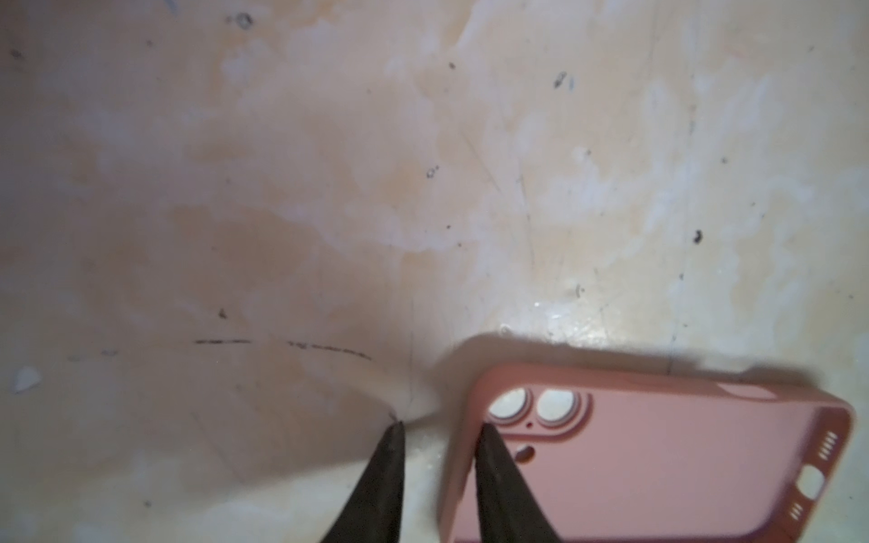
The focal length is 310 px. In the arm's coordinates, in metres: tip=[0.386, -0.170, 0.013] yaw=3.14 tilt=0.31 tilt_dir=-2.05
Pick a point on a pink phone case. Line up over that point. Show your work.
Pink phone case: pixel (671, 459)
Where the gripper would land: (436, 433)
Gap right in the picture ≈ 0.088 m
Gap up in the picture ≈ -0.019 m
Picture right, in the arm's axes = (cos(yaw), sin(yaw)) = (cos(3.14), sin(3.14)) = (-1.000, 0.002)
Picture up, in the arm's axes = (-sin(yaw), cos(yaw)) = (-0.002, -1.000)
Move = gap right × picture right + gap up × picture up = 0.088 × (-1.000, 0.002) + (-0.019) × (-0.002, -1.000) = (-0.088, 0.019) m
Target = tip + move = (0.386, -0.170) + (-0.088, 0.019) = (0.298, -0.151) m
Distance to move = √((-0.088)² + 0.019²) = 0.090 m
Lined up before moving (within 0.02 m)? 0.090 ≥ 0.02, so no
